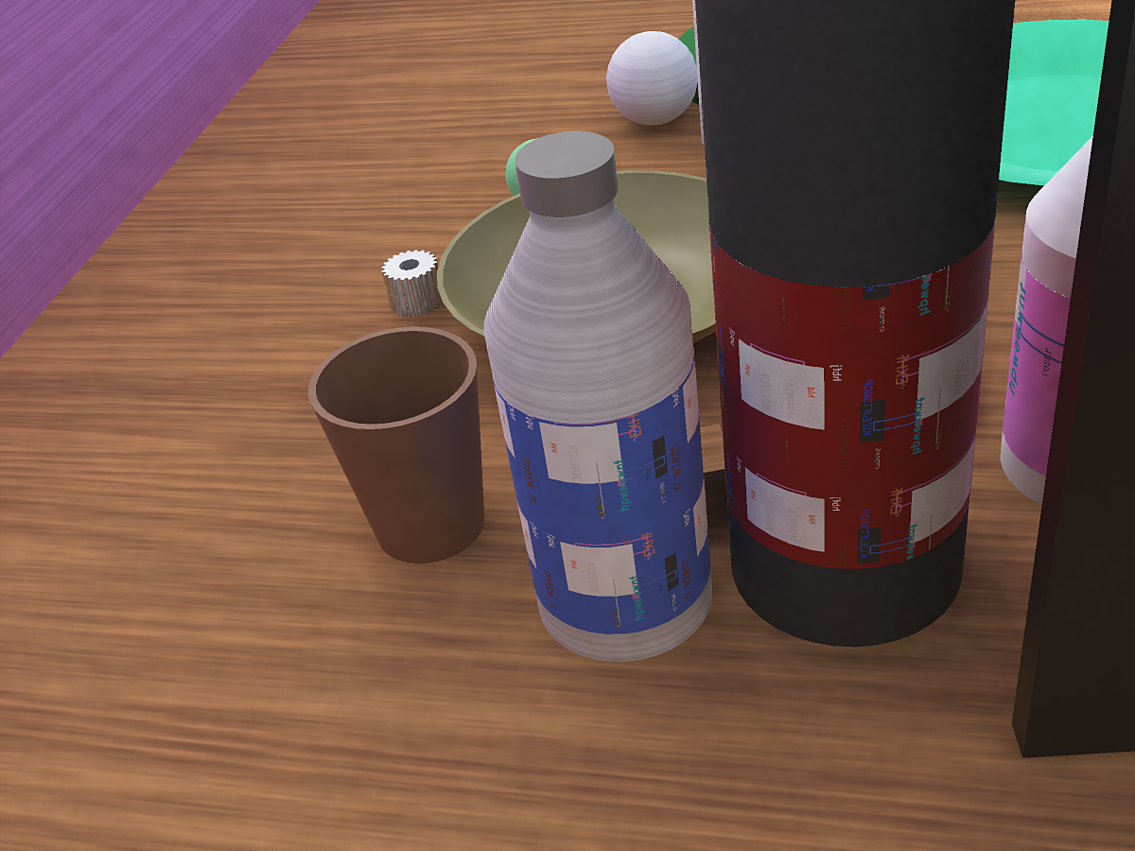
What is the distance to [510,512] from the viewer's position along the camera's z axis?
1.810 ft

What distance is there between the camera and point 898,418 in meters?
0.41

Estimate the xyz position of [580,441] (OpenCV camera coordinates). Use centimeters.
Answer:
(0.4, 0.5, 41.4)

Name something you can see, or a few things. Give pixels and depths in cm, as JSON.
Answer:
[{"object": "bottle", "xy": [600, 412], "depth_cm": 40.7}, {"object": "cup", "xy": [412, 457], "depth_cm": 48.9}]

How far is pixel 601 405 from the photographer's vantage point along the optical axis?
405mm

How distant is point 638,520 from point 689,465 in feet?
0.09

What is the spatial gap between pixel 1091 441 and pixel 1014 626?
14.9 centimetres

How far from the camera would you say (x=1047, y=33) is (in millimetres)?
817

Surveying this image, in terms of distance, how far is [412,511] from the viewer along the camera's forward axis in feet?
1.67

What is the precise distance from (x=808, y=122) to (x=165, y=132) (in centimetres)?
73.9

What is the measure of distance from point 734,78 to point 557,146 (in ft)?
0.20

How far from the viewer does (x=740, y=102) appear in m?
0.36

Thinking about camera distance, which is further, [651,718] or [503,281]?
[651,718]

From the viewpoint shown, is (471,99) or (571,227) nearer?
(571,227)

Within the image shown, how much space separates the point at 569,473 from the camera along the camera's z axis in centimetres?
42.4

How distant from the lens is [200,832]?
443 millimetres

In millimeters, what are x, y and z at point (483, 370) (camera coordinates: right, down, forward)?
(-41, -27, 636)

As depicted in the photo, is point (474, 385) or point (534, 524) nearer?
point (534, 524)
